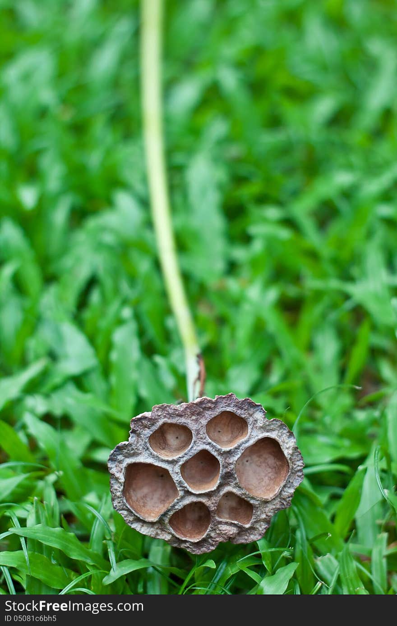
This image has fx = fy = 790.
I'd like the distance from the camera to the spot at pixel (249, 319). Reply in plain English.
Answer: The spot at pixel (249, 319) sits about 384 mm away.
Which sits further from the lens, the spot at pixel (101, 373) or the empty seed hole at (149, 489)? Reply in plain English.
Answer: The spot at pixel (101, 373) is deeper.
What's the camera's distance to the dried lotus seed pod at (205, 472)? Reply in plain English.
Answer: Around 292 mm.
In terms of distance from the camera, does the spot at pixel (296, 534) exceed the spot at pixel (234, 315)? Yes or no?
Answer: No.
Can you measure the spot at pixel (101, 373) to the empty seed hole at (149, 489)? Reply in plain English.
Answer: Somewhere around 85 mm.
